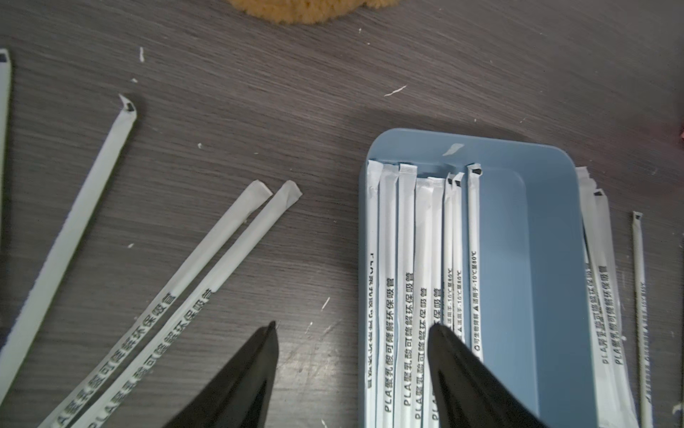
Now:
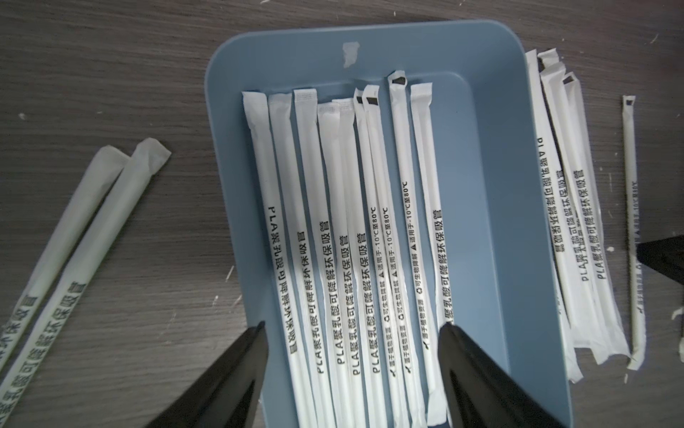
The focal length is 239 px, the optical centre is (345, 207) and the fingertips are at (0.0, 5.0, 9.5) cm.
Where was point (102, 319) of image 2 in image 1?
[216, 326]
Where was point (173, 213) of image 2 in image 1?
[292, 243]
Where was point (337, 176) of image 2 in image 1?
[425, 238]
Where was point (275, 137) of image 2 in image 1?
[381, 197]
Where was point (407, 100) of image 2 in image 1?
[479, 186]
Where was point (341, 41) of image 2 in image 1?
[454, 141]
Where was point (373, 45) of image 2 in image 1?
[471, 147]
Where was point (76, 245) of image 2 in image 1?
[215, 257]
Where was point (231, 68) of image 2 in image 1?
[380, 145]
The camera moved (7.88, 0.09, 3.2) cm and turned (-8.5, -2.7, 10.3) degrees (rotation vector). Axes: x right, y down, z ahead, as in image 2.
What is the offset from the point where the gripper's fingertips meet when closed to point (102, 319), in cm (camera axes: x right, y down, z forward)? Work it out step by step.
In image 1: (216, 326)
Lens distortion: small
With the camera's turn undone = (216, 326) rotated by (8.5, 2.7, -10.3) degrees = (256, 301)
Shift in x = 256 − 102 = 154 px
Pixels from centre = 256 − 345 = -89 px
Depth = (focal length × move right − pixels from centre × move ahead) / shift = (239 × 7.88 − (-89) × 3.2) / 154 = (1883.32 − (-284.8)) / 154 = 2168.12 / 154 = 14.1 cm
Right of the camera ≈ -14.4 cm
Down from the camera ≈ 6.2 cm
From the fingertips = (right, down, depth) − fingertips = (-14.4, 6.2, 14.1) − (0.0, 5.0, 9.5) = (-14.4, 1.2, 4.6) cm
Between the fingers? no
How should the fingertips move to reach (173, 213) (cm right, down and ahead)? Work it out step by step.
In image 1: (292, 243)
Lens distortion: small
With the camera's turn undone = (292, 243) rotated by (8.5, 2.7, -10.3) degrees = (308, 215)
Shift in x = 308 − 173 = 135 px
Pixels from centre = 308 − 345 = -37 px
Depth = (focal length × move right − pixels from centre × move ahead) / shift = (239 × 7.88 − (-37) × 3.2) / 135 = (1883.32 − (-118.4)) / 135 = 2001.72 / 135 = 14.8 cm
Right of the camera = (x − centre x) × depth / focal length = (173 − 345) × 14.8 / 239 = -10.7 cm
Down from the camera = (y − centre y) × depth / focal length = (213 − 207) × 14.8 / 239 = 0.4 cm
From the fingertips = (right, down, depth) − fingertips = (-10.7, 0.4, 14.8) − (0.0, 5.0, 9.5) = (-10.7, -4.6, 5.3) cm
Between the fingers? no
